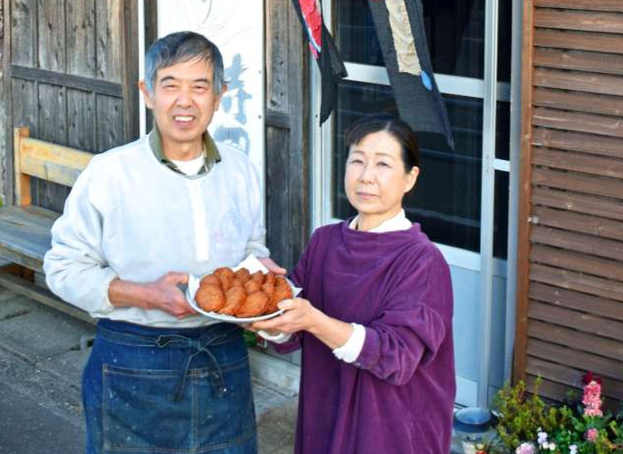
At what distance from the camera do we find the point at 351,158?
367 cm

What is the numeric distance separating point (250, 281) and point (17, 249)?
416 centimetres

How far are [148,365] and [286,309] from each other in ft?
2.20

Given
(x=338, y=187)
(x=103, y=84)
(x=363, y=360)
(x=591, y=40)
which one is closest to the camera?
(x=363, y=360)

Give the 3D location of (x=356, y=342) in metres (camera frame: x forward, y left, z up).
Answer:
(3.44, -0.12, -0.31)

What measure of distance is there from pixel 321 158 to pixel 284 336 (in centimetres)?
268

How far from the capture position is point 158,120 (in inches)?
151

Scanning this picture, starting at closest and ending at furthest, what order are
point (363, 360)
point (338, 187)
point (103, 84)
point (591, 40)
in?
point (363, 360) → point (591, 40) → point (338, 187) → point (103, 84)

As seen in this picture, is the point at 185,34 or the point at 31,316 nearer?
the point at 185,34

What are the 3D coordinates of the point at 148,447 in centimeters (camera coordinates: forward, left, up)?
(399, 51, -69)

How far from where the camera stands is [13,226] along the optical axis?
26.0 feet

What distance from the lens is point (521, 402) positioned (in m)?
5.20

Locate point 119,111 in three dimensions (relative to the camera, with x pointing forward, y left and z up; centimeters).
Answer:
(755, 115, 69)

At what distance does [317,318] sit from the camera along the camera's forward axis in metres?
3.44

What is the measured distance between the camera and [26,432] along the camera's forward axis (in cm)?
642

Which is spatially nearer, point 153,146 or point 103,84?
point 153,146

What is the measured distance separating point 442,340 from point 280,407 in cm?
298

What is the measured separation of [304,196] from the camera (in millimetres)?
6440

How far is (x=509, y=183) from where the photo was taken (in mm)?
5477

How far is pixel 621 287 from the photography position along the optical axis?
4851mm

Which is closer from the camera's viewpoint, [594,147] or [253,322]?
[253,322]

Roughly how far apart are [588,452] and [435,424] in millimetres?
1314

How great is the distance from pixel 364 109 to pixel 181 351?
2.59 m
